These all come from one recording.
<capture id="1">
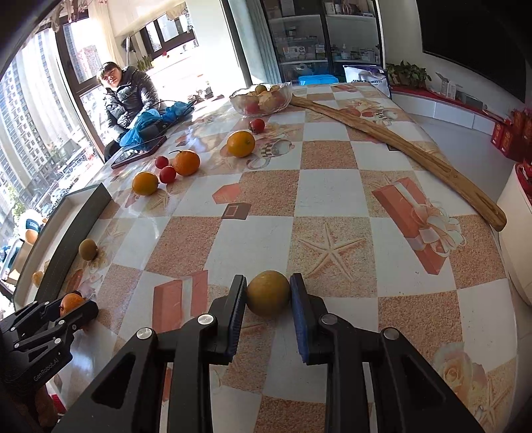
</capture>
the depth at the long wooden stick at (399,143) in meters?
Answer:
Approximately 0.188 metres
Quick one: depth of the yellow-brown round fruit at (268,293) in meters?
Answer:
Approximately 0.103 metres
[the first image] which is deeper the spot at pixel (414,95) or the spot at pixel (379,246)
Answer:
The spot at pixel (414,95)
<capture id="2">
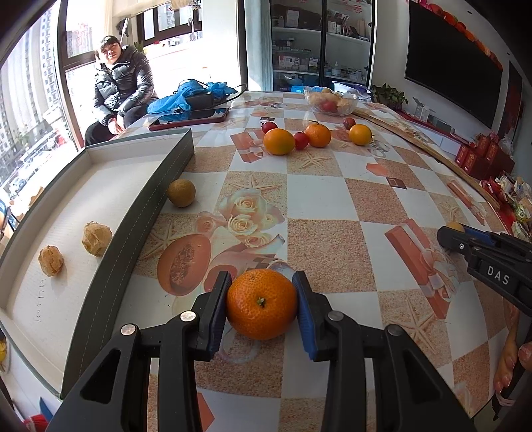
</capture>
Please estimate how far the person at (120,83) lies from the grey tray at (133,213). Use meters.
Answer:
Approximately 1.392 metres
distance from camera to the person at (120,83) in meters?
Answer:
Approximately 0.818 metres
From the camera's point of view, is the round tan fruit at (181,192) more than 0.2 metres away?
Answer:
No
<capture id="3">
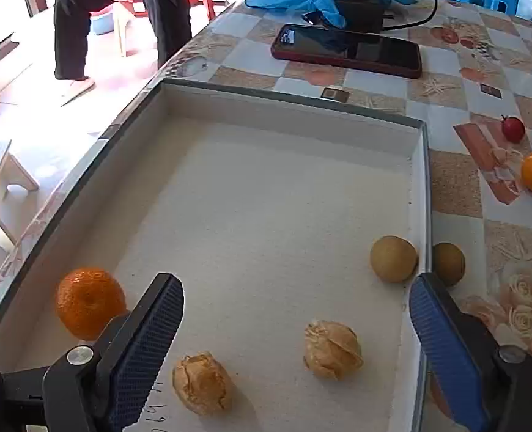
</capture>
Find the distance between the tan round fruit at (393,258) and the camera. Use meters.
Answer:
Approximately 0.191 metres
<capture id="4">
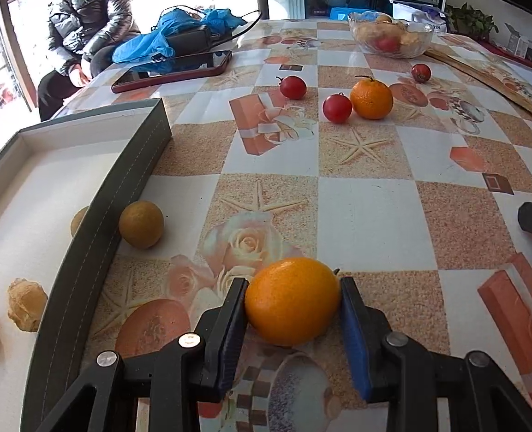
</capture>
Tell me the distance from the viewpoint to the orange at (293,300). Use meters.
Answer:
Approximately 0.094 metres
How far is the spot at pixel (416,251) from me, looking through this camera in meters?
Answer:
Approximately 0.132 metres
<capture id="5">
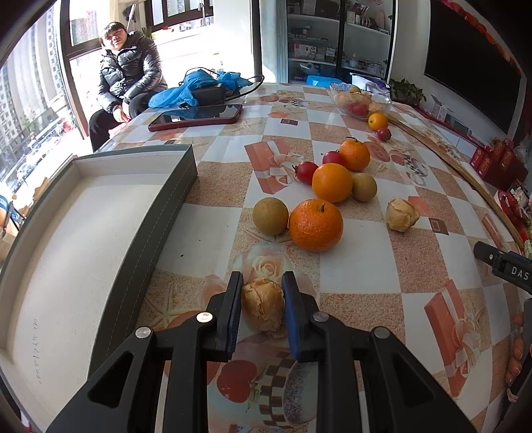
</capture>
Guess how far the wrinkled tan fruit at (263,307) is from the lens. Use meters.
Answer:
Approximately 0.100 metres
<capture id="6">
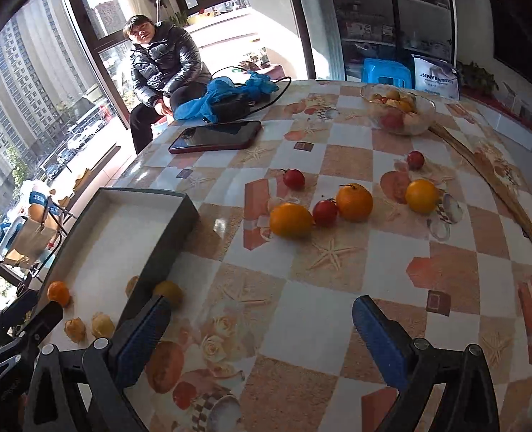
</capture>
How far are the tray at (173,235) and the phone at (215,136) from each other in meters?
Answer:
Approximately 0.205 metres
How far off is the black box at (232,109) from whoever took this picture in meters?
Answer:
Approximately 0.368 metres
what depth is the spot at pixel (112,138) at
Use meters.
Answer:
Approximately 1.685 metres
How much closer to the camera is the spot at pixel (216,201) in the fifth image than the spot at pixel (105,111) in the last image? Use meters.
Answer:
1.584 metres
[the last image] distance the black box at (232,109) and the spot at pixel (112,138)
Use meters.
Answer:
Approximately 2.038 metres
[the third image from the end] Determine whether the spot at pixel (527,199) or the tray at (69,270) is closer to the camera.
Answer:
The tray at (69,270)
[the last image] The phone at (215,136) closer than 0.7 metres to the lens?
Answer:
Yes
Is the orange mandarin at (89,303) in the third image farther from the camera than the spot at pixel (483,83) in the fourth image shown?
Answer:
No
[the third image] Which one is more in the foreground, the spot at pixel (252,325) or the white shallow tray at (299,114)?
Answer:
The spot at pixel (252,325)
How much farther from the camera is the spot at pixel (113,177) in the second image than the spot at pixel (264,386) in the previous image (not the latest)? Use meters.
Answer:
0.129 metres
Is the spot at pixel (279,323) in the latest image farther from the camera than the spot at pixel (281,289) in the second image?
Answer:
Yes
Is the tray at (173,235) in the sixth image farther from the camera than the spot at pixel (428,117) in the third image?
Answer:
No
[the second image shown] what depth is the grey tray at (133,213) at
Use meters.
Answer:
Approximately 0.127 metres
